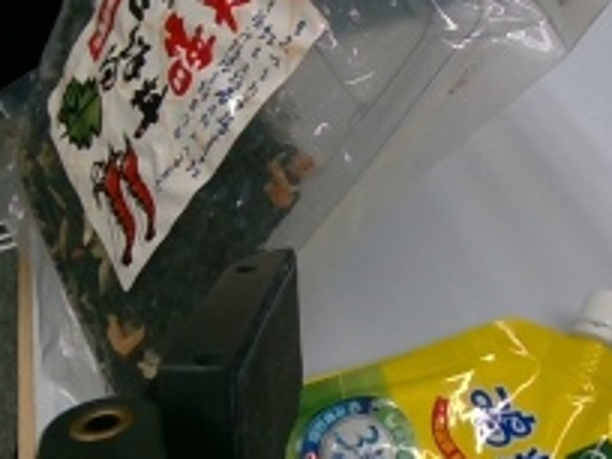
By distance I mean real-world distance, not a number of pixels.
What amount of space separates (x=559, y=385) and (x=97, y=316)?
0.566 ft

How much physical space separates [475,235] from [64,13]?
0.631ft

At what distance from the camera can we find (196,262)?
208 millimetres

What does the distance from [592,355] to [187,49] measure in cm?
17.8

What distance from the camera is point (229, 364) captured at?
71 mm

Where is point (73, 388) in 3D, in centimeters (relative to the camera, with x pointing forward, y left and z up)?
(29.2, 9.7, -6.8)

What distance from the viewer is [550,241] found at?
291 mm

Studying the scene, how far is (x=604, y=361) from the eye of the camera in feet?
0.758

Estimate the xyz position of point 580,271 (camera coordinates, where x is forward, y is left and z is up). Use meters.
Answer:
(0.278, -0.123, -0.019)

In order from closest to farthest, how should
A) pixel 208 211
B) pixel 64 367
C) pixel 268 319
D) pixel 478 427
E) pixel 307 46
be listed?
pixel 268 319 < pixel 307 46 < pixel 208 211 < pixel 478 427 < pixel 64 367

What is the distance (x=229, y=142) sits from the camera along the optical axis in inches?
7.71

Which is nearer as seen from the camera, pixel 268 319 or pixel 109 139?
pixel 268 319

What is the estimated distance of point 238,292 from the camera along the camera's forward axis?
90 mm

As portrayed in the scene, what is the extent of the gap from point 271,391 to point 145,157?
0.153 m

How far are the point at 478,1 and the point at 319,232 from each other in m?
0.073

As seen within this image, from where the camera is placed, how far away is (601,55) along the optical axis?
1.200 feet

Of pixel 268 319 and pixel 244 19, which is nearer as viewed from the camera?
pixel 268 319

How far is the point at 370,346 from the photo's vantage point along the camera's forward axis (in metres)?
0.275

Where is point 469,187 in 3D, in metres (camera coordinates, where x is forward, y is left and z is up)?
(0.320, -0.082, 0.021)

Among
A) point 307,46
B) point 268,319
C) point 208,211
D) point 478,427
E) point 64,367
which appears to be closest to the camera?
point 268,319

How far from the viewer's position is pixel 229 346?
75 mm

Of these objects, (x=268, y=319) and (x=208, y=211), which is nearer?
(x=268, y=319)

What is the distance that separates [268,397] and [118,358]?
0.170m
